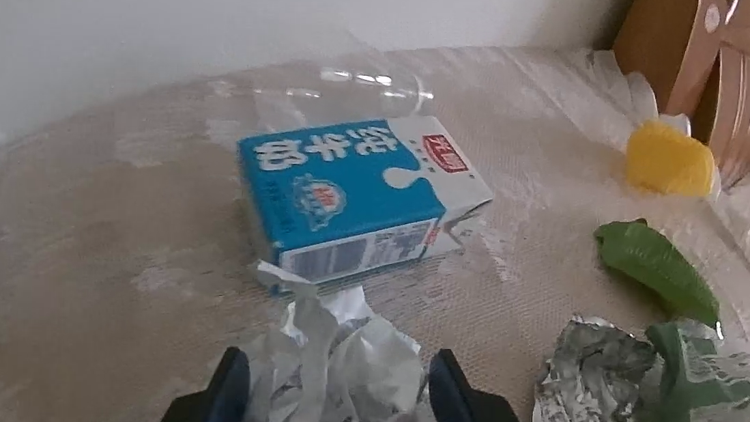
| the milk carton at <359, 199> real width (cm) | 7.1 |
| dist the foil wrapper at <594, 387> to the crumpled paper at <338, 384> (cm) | 14.3 |
